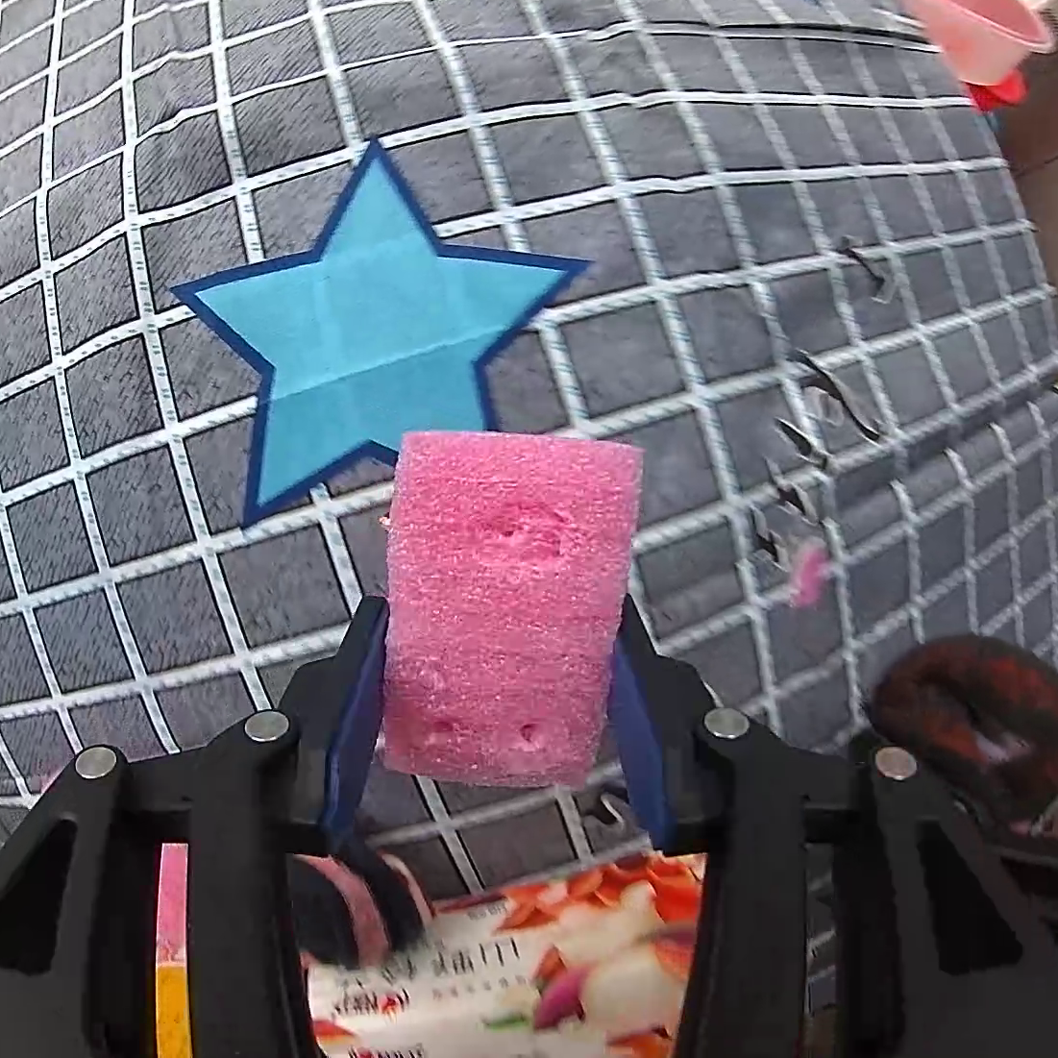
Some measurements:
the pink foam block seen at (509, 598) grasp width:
4.2 cm
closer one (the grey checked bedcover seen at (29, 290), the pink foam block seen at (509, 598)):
the pink foam block
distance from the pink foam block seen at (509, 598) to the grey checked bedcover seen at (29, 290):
20.9 cm
